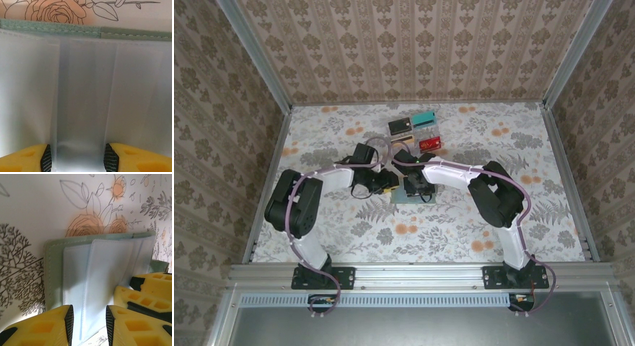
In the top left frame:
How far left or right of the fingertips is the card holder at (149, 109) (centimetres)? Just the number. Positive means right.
+3.1
